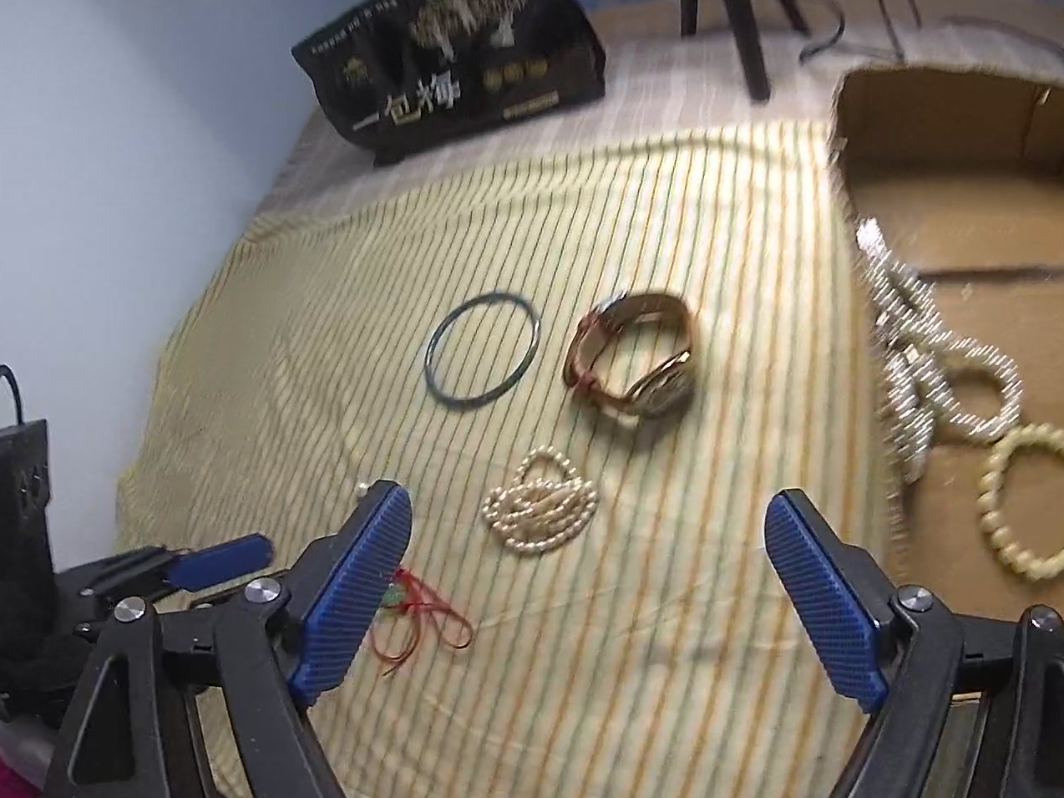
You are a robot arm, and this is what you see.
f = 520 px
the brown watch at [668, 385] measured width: 2.2 inches.
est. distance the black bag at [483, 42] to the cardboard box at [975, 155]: 13.7 inches.
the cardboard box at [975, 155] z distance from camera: 8.3 inches.
